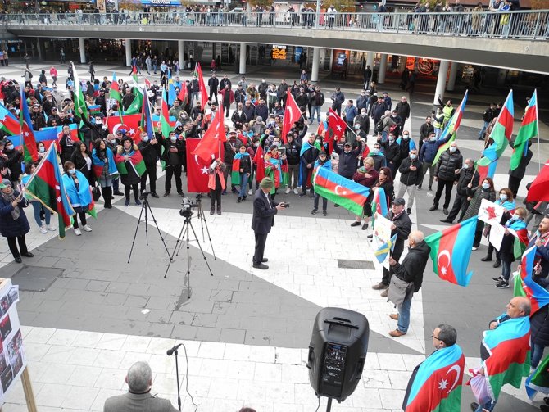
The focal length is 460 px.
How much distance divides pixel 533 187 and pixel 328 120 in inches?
245

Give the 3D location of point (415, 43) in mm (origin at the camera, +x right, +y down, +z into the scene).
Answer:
(7615, -8836, 24859)

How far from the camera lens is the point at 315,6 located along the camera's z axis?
136ft

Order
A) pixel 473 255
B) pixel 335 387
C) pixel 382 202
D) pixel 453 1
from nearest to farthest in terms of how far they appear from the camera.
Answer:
pixel 335 387
pixel 382 202
pixel 473 255
pixel 453 1

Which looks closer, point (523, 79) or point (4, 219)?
point (4, 219)

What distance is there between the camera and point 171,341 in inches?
288

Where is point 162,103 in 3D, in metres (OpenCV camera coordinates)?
(-3.32, -3.04, 13.62)

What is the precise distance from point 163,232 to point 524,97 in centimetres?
2934

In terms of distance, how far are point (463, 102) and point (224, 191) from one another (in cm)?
747

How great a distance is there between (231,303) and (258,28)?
30216 mm

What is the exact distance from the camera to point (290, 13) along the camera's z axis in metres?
33.4

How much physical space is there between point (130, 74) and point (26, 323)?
104 feet

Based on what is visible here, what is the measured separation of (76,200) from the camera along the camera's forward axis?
10289 millimetres

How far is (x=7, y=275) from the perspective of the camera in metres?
9.01

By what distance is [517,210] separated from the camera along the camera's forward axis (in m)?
8.84

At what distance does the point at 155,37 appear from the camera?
39.0 meters

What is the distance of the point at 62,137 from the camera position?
40.6 feet

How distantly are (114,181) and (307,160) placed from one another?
5475 millimetres

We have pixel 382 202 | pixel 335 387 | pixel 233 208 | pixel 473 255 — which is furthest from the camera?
pixel 233 208

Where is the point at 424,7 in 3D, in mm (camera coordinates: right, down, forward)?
(8450, -11144, 25781)

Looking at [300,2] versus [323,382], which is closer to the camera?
[323,382]

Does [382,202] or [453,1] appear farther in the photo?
[453,1]

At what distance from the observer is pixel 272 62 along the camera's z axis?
45969 millimetres
